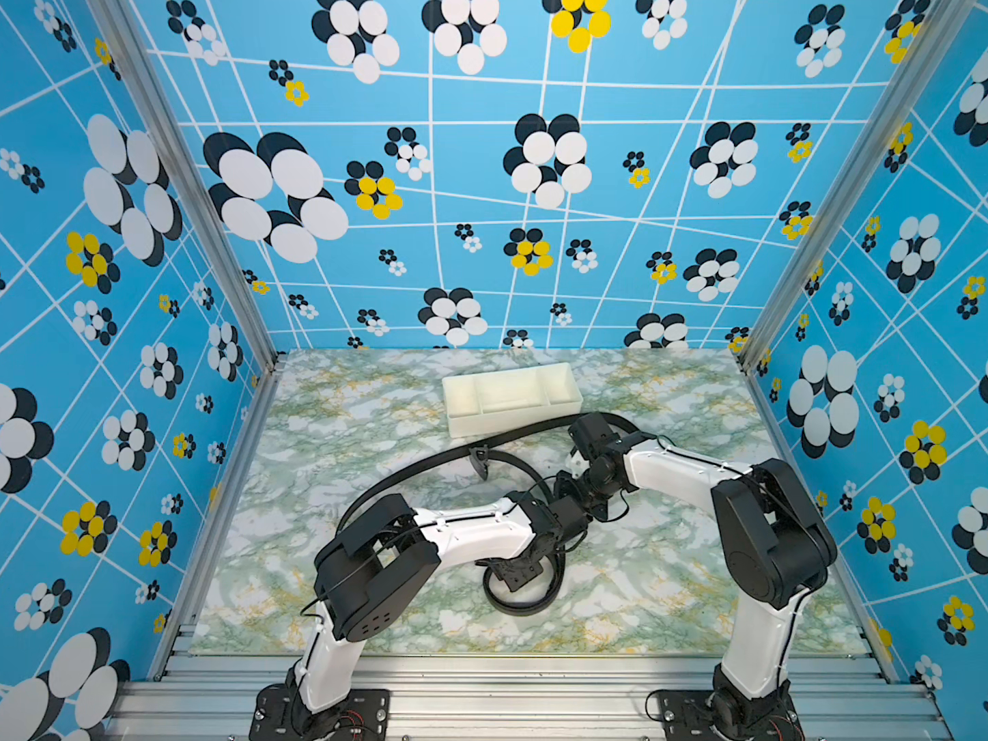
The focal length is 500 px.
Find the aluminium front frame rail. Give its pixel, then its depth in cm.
(465, 724), 75.0 cm
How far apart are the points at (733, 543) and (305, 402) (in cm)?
91.7
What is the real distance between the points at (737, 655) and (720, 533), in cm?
20.5
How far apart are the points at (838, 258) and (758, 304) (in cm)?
19.8
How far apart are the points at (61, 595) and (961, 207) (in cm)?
135.2
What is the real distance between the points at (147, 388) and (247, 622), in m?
0.42
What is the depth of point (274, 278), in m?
1.10
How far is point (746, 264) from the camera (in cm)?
106.8
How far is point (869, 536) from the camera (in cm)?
89.0
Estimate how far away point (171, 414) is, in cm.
90.7
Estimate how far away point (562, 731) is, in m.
0.74
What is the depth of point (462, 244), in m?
1.04
